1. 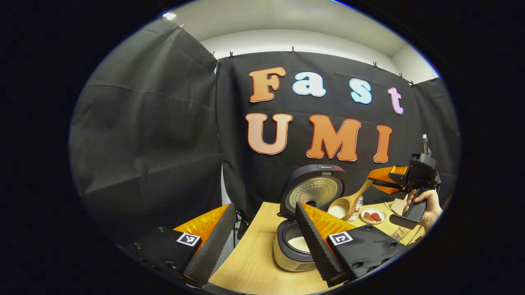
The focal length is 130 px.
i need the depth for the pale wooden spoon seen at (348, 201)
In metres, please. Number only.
0.266
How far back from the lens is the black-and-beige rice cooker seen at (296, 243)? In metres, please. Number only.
0.350
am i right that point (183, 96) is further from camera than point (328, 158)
nope
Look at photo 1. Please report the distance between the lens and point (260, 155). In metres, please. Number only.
0.907
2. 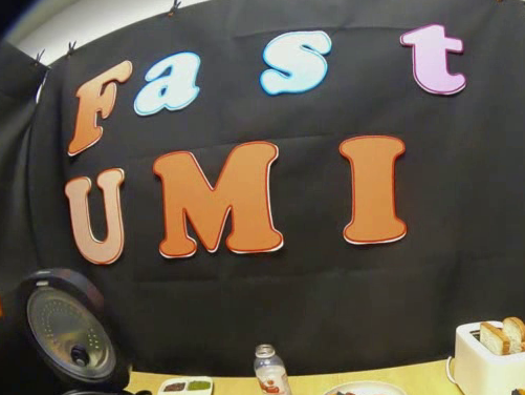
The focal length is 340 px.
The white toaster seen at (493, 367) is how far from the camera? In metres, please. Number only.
0.375
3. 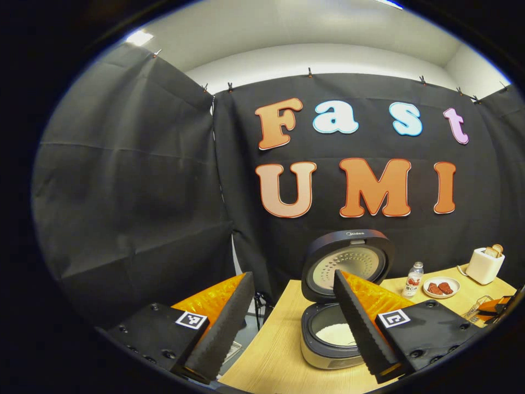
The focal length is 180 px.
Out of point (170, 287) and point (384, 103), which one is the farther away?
point (384, 103)
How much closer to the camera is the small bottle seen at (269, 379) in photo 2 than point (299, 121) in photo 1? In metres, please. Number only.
0.211
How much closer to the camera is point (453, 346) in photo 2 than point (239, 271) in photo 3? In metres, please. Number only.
0.304
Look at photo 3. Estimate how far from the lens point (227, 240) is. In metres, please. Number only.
0.960
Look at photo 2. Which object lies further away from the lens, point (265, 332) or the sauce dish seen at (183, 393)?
point (265, 332)
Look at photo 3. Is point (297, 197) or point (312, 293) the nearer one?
point (312, 293)
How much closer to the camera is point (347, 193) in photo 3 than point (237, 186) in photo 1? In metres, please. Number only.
0.289
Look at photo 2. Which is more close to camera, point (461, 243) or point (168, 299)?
point (461, 243)
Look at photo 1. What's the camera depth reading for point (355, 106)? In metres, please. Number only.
0.687
